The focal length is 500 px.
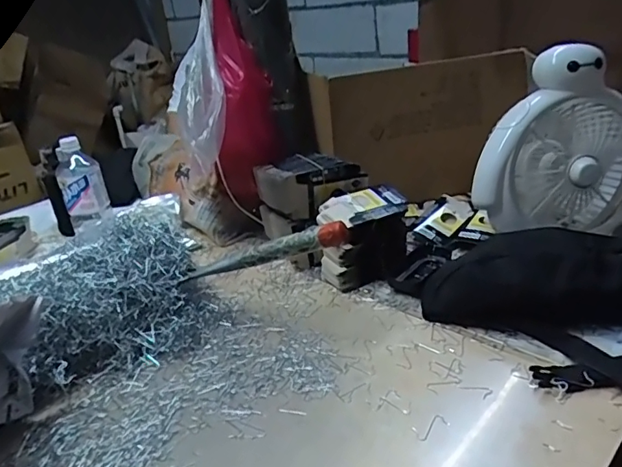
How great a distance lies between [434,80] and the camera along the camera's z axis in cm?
82.4

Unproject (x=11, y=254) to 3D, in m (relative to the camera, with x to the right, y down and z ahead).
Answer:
(-0.515, 0.036, 0.862)

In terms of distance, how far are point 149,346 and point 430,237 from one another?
442 mm

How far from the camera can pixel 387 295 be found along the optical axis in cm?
67.1

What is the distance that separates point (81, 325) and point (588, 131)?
2.427 ft

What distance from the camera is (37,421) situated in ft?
1.74

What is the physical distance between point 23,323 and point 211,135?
354mm

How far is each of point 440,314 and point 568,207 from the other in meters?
0.32

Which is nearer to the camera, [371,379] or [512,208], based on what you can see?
[371,379]

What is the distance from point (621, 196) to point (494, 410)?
42.0 cm

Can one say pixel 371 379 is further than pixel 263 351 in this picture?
No

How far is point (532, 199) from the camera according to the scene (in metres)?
0.73

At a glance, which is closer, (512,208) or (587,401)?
(587,401)

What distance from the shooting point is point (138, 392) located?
21.82 inches

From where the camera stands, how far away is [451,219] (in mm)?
809

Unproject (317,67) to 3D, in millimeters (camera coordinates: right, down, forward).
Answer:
(31, -751, 2276)

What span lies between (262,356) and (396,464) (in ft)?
0.69

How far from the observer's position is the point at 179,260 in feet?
2.13

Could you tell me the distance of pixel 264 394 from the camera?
0.53 meters

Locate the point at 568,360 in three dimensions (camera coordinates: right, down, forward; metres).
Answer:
(0.263, 0.130, 0.513)

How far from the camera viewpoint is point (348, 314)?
640 mm

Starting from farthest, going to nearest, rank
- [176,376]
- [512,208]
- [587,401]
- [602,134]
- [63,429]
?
[602,134], [512,208], [176,376], [63,429], [587,401]

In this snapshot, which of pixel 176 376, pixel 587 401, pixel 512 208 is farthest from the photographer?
pixel 512 208
